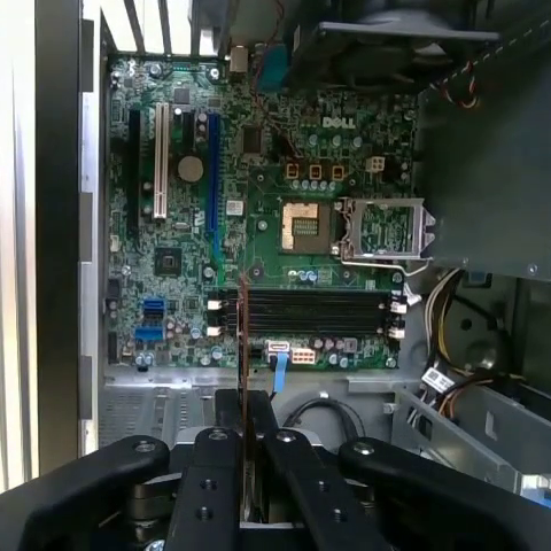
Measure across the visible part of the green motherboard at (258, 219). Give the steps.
Actual size ~ 21.4 cm
Edges: (253, 363), (263, 94)
Apparent size = sqrt((263 - 253)**2 + (363 - 94)**2) = 269 px
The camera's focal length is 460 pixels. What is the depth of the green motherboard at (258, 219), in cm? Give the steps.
Depth = focal length * actual size / apparent size = 460 * 21.4 / 269 = 36.6 cm
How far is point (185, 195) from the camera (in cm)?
36.1
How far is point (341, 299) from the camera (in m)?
0.372
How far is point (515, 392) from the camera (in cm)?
32.7
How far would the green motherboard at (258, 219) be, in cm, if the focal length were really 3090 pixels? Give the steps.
Depth = focal length * actual size / apparent size = 3090 * 21.4 / 269 = 245.8 cm
